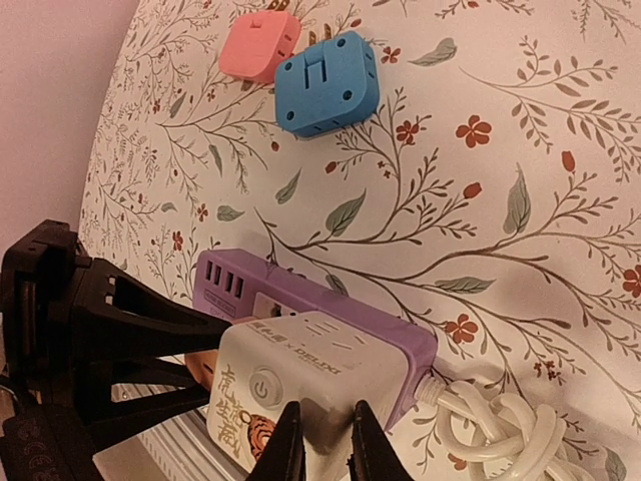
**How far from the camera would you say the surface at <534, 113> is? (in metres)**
0.131 m

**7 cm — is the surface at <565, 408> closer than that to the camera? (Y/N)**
N

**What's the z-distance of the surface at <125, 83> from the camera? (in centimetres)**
40.4 cm

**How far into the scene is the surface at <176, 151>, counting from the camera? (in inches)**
11.8 in

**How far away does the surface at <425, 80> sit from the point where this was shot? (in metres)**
0.163 m

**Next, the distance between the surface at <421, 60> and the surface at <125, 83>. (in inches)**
17.1 in

